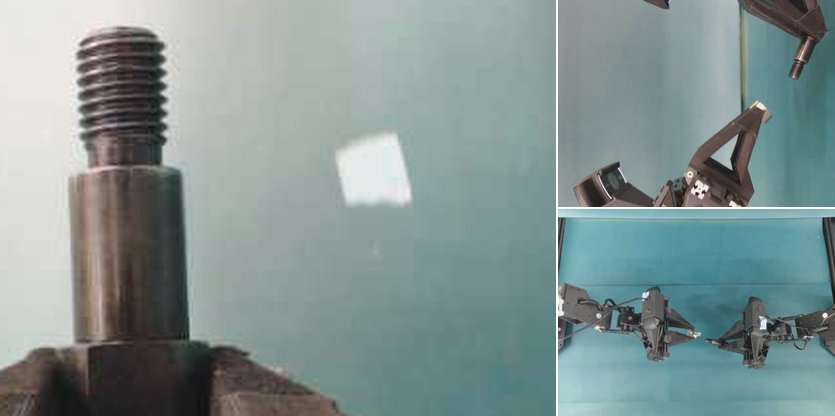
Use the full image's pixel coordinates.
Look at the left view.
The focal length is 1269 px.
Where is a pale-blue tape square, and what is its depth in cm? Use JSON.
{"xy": [373, 168], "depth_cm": 22.8}
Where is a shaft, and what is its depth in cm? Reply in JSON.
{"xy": [129, 284], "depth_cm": 15.6}
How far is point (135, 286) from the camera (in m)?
0.16
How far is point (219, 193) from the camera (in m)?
0.23
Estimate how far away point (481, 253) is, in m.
0.22
